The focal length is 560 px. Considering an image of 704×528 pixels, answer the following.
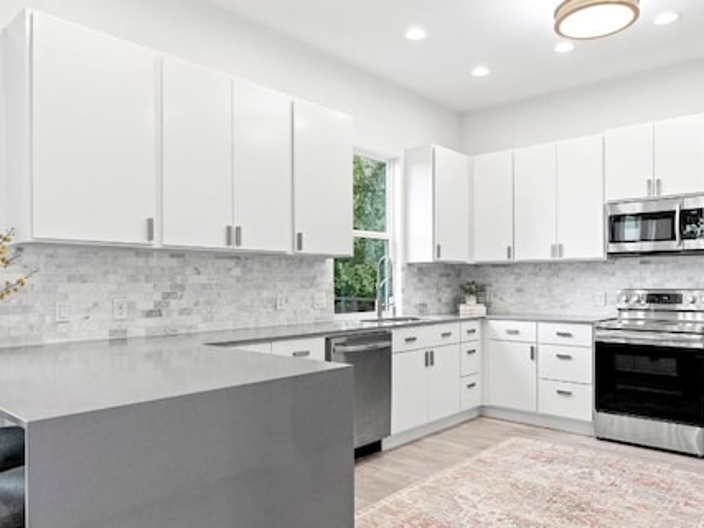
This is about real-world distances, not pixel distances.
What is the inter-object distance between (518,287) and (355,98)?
2368 mm

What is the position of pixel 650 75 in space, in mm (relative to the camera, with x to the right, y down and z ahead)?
(2532, -1599, 4589)

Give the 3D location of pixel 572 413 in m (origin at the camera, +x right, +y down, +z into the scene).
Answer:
(1.76, 1.19, 4.32)

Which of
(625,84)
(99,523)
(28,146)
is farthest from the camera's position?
(625,84)

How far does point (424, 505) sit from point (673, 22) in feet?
11.7

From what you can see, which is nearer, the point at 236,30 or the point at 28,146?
the point at 28,146

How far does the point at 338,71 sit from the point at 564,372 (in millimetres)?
3034

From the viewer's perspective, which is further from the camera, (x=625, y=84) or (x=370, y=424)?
(x=625, y=84)

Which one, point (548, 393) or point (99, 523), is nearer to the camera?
point (99, 523)

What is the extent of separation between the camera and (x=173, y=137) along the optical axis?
310cm

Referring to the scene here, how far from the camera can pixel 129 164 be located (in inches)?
115

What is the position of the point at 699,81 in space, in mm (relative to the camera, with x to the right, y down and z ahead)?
(2799, -1464, 4325)

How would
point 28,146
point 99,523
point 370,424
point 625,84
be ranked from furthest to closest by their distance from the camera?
point 625,84 > point 370,424 > point 28,146 > point 99,523

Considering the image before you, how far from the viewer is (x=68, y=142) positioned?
2.72 meters

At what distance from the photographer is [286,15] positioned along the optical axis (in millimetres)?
3825

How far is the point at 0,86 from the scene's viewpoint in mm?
2835

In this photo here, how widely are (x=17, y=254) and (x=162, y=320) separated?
832 mm

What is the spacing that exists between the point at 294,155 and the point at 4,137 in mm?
1575

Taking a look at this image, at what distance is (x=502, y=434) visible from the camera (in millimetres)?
4337

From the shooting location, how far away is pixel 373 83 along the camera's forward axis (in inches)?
192

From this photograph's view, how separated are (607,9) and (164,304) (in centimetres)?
303

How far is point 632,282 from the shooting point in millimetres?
4608

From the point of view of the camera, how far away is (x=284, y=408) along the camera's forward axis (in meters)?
1.78
